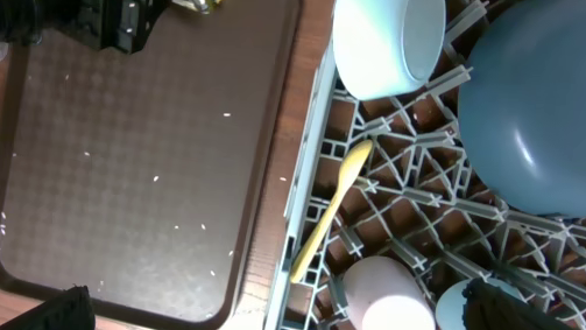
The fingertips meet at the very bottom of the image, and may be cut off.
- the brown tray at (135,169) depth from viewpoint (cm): 41.6
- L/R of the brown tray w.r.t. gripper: left
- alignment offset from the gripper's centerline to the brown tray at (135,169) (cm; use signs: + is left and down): [15.1, 9.2]
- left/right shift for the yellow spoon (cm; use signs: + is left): -5.7
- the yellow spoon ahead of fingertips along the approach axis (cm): 25.5
